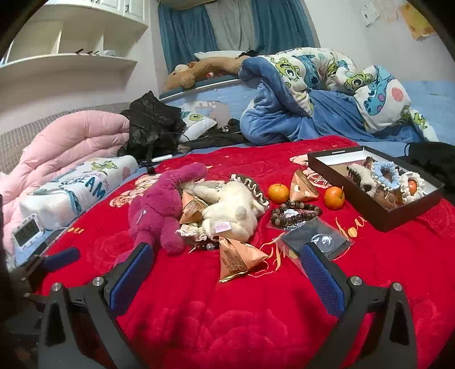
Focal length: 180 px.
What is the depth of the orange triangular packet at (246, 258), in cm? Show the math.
Actual span ≈ 4.9 cm
Opposite edges: (219, 259), (266, 258)
Span in the image = √((266 − 219)² + (259 − 258)²) = 47 px
Distance = focal length × actual span ÷ span in the image = 180 × 4.9 ÷ 47 = 18.8 cm
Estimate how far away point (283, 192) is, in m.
0.29
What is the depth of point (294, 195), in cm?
27.9
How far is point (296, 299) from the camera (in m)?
0.13
